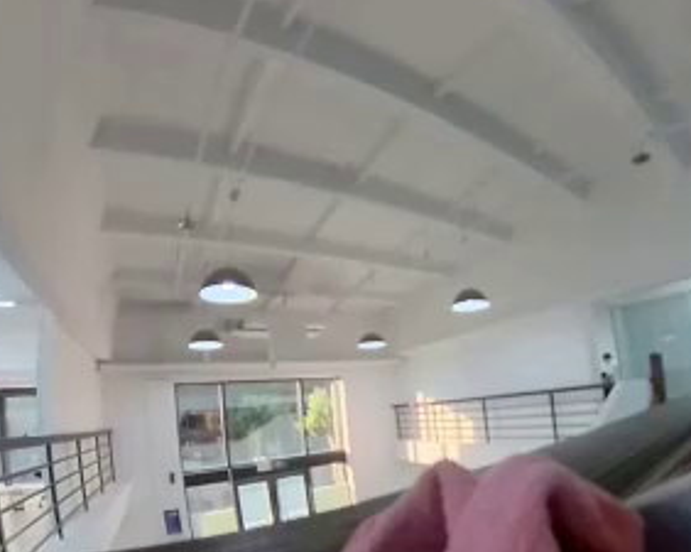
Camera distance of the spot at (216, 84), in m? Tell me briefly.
About 3.29 metres from the camera.
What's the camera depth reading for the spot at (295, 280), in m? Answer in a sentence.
That's 6.81 metres.
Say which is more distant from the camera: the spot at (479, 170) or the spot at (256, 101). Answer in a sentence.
It's the spot at (479, 170).
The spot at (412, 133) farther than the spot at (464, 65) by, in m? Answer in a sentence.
The spot at (412, 133) is 0.89 metres farther back.
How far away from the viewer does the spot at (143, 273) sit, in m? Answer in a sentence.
I'd estimate 6.19 metres.
